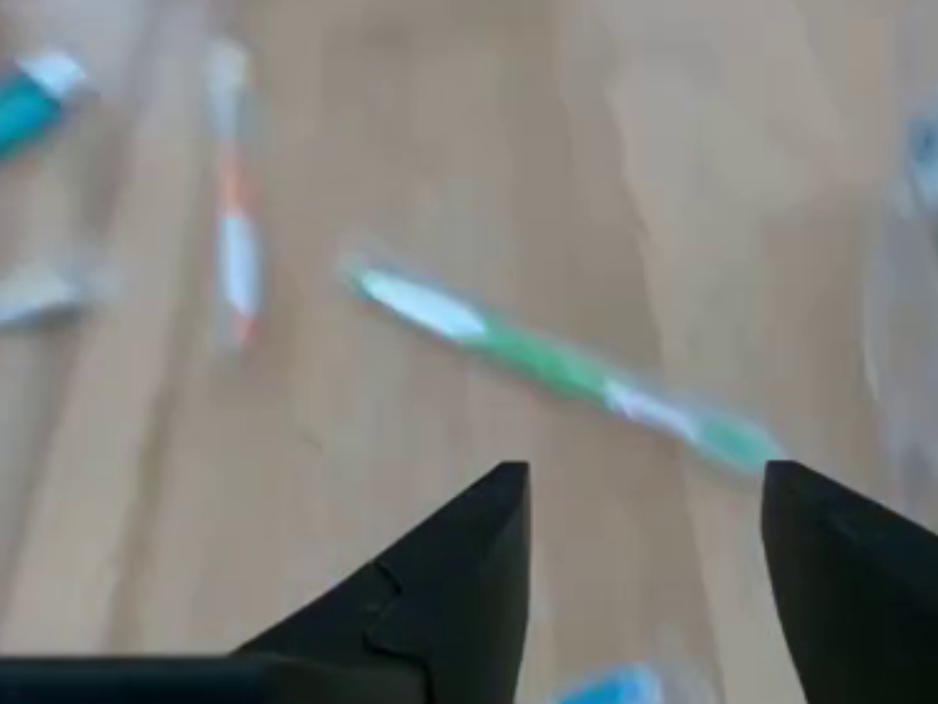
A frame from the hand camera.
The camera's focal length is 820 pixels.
(1) In the end effector's frame, what is the left/right and up/down move toward the small blue bottle at 6,119? (Unit: cm)
Solution: 29.1 to the left; 2.6 up
(2) Tell me if the toothbrush at 722,436 is further right than the fingers. True or false?
Solution: True
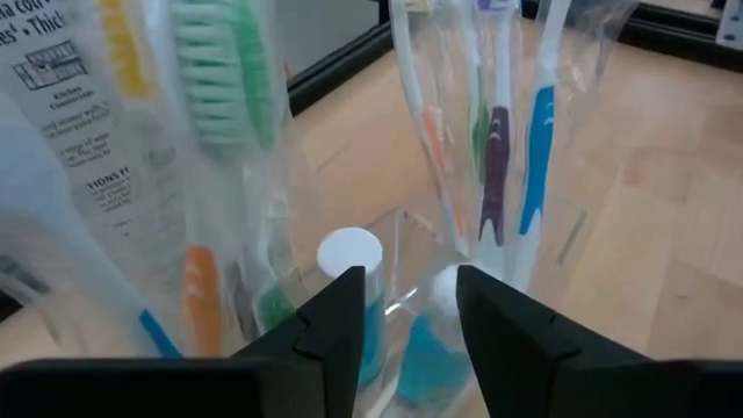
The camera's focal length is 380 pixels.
(3) In the end effector's frame, what is the left/right and up/down move toward the toothbrush at 538,185? (Unit: cm)
Solution: 5.6 to the right; 1.4 up
